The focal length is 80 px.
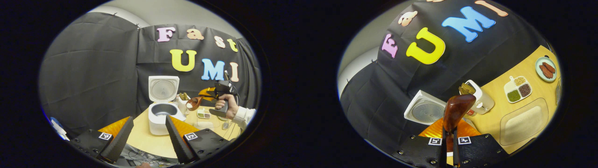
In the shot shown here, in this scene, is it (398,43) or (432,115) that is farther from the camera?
(398,43)

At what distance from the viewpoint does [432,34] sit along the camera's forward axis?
457 millimetres

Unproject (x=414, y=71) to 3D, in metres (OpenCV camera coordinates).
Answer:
(-0.338, -0.150, 0.689)

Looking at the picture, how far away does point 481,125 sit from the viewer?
364mm

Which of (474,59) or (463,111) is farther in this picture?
(474,59)

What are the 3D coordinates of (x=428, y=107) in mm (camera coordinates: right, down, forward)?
(-100, 131, 340)

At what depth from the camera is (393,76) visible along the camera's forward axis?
0.78 meters

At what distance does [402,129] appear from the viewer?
0.81 meters

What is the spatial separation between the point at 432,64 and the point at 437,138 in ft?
2.08

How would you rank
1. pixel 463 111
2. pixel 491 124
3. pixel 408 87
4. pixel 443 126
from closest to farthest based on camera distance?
pixel 463 111
pixel 443 126
pixel 491 124
pixel 408 87

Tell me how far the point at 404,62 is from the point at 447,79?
0.49 m

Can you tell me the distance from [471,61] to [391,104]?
1255 millimetres

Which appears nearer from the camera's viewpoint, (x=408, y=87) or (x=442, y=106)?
(x=442, y=106)

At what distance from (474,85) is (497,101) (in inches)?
7.81

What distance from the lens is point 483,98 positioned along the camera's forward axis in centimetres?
33.8

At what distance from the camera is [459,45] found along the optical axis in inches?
19.55

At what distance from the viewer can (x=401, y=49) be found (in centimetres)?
56.5

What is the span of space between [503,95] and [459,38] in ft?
1.79

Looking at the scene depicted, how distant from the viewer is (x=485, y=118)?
37.9cm

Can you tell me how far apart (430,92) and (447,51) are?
506mm

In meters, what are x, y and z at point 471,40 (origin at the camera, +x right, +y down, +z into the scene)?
(0.167, -0.371, 0.451)

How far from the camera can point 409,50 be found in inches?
22.20

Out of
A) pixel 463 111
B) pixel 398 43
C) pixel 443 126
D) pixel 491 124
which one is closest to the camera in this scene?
pixel 463 111
